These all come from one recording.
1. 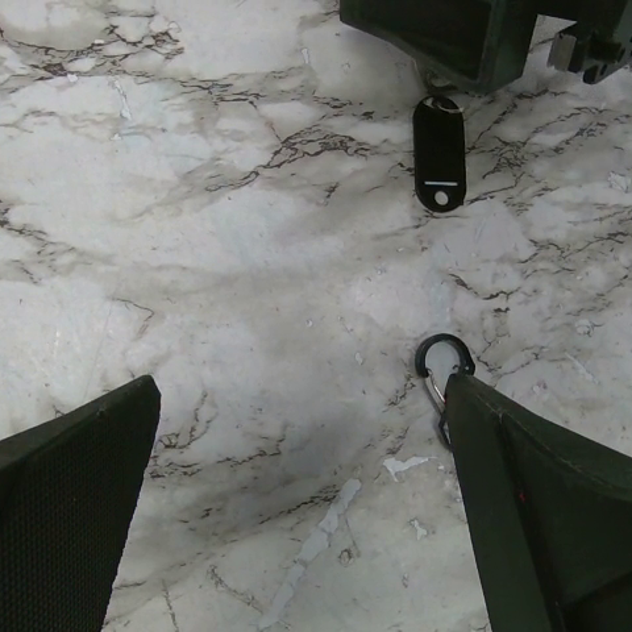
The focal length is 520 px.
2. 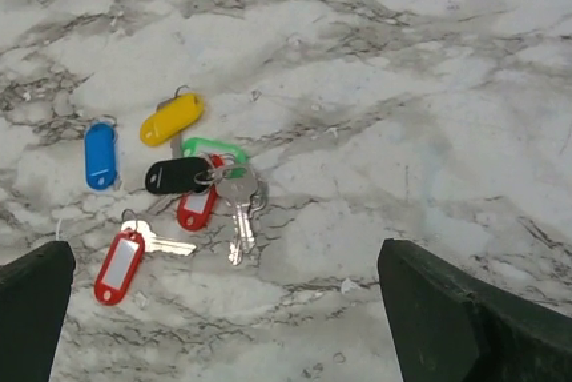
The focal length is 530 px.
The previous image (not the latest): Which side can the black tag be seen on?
right
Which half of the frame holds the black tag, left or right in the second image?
left
